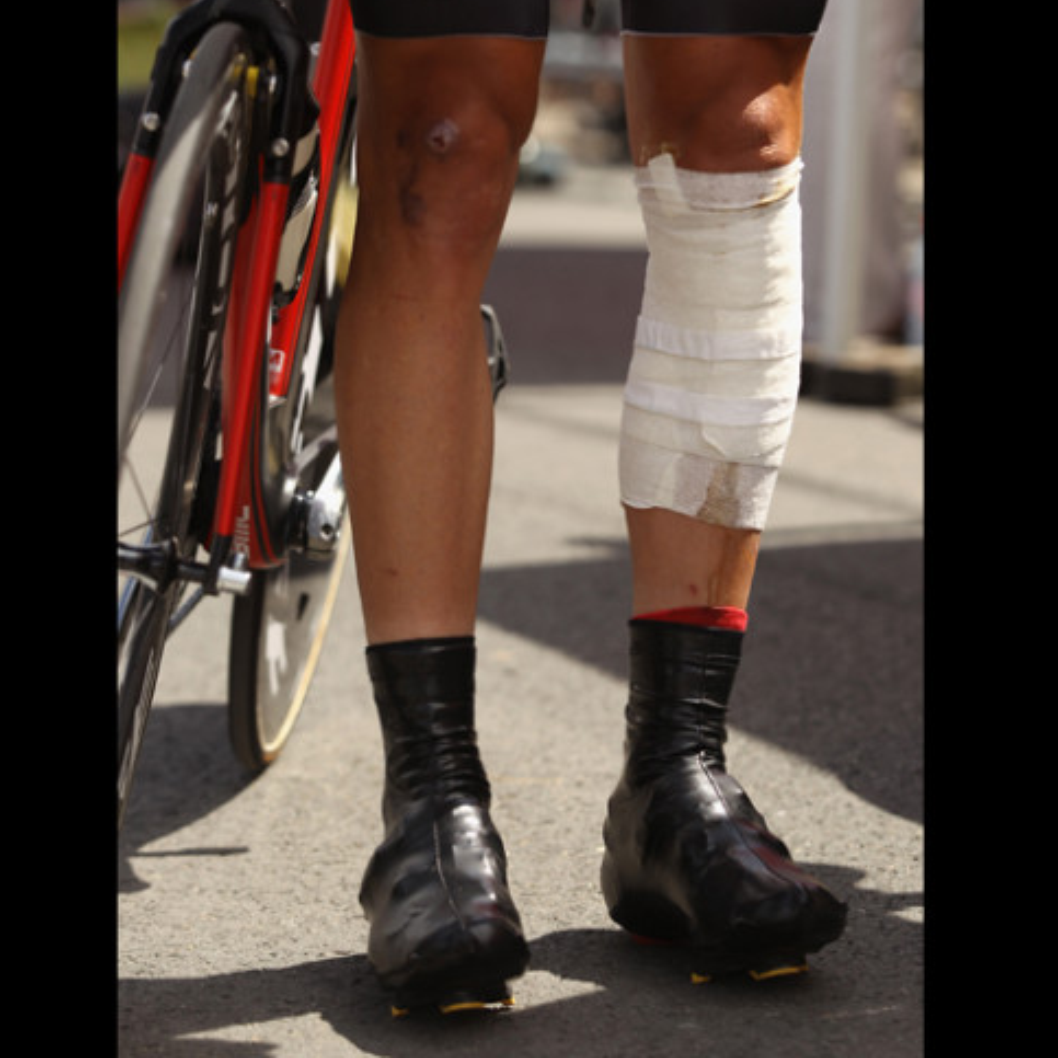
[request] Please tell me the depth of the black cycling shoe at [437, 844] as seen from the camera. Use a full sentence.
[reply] The distance between the lens and the black cycling shoe at [437, 844] is 2.22 m.
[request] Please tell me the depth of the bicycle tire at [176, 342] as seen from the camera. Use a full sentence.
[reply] The distance between the lens and the bicycle tire at [176, 342] is 2.36 m.
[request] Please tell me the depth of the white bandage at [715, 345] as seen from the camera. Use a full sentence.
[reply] The distance between the lens and the white bandage at [715, 345] is 2.30 m.
